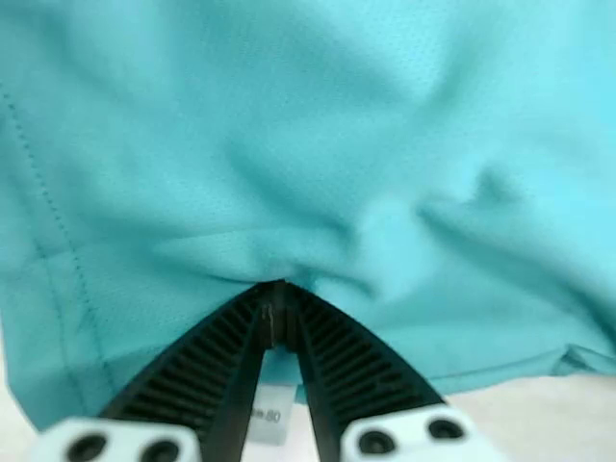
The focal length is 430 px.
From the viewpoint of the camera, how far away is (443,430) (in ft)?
0.26

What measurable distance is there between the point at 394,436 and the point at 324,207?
0.06m

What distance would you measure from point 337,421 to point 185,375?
3.4cm

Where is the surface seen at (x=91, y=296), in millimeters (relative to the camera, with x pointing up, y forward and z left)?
(-19, 129, 64)

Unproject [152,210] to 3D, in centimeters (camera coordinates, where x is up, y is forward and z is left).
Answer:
(0.6, 11.3, 4.0)

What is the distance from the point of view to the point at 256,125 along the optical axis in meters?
0.11

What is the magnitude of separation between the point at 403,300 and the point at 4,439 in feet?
0.47

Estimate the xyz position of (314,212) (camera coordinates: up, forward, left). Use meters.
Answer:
(0.005, 0.118, -0.002)

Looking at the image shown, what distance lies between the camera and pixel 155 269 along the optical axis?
0.411 ft

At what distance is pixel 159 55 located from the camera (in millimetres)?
103

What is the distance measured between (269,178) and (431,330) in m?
0.07

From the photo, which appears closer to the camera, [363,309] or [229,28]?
[229,28]

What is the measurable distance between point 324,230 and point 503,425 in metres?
0.09

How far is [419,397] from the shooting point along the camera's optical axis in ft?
0.28

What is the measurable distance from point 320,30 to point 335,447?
0.09 metres

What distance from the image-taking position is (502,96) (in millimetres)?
108

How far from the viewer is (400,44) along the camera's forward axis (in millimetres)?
99

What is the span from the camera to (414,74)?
0.336 feet

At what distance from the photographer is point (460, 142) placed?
112 millimetres

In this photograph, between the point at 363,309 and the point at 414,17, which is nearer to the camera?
the point at 414,17
